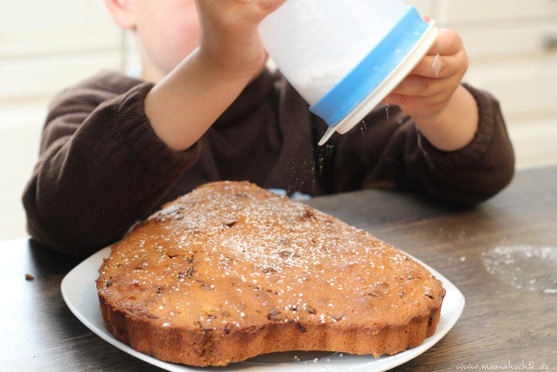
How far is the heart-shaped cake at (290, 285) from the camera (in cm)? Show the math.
Opposite edges: (100, 307), (442, 282)
Physical size ≈ 30.5 cm
Size in pixels = √((442 − 100)² + (307 − 282)²) = 343 px
Focal length ≈ 610 px
Depth = focal length × physical size ÷ size in pixels = 610 × 30.5 ÷ 343 = 54.2 cm
